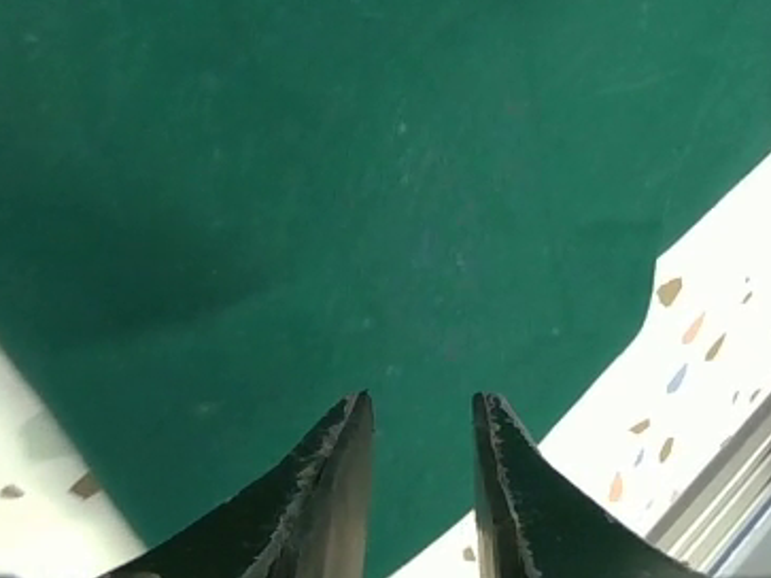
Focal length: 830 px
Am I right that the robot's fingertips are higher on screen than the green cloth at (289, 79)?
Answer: no
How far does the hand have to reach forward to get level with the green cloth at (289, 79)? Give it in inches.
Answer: about 3.4 inches
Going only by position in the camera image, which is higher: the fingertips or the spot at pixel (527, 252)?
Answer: the spot at pixel (527, 252)
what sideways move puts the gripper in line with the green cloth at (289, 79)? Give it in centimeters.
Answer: left 3.5 centimeters
